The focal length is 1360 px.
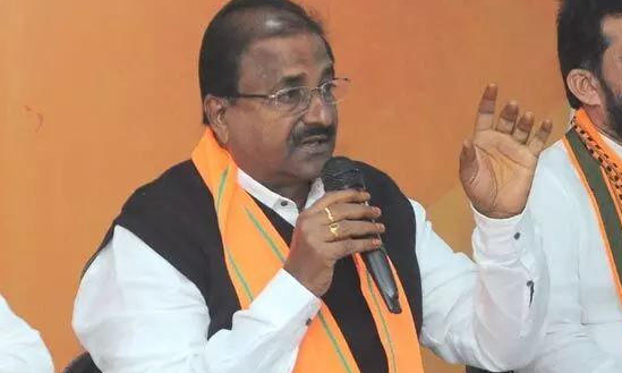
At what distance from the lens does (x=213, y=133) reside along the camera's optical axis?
3050 mm

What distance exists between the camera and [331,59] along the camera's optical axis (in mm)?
3008

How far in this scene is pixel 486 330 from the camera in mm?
2990

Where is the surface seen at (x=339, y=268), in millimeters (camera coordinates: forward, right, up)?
(2999, 62, -180)

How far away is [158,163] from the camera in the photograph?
368 cm

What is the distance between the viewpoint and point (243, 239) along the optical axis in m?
2.89

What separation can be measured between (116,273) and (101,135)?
0.84 meters

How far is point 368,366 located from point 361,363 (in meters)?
0.02

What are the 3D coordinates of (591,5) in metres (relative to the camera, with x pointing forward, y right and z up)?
(3.94, 0.80, 0.52)

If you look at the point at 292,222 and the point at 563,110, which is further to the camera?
the point at 563,110

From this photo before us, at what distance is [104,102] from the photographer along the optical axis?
3.58 metres

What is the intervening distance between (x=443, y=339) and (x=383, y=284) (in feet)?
1.72

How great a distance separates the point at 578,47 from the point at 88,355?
179cm

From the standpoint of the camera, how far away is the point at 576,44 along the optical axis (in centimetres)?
397

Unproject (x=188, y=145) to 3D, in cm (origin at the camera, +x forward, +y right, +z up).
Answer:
(374, -34, 11)

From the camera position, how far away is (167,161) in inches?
146

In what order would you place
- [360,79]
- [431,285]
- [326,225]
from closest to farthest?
1. [326,225]
2. [431,285]
3. [360,79]

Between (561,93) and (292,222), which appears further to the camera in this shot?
(561,93)

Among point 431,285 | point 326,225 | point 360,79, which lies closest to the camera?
point 326,225

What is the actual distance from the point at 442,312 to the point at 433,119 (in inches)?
48.9

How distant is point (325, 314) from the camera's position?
290 cm

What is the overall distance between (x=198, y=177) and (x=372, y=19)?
1.32 m

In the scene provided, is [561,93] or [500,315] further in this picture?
[561,93]
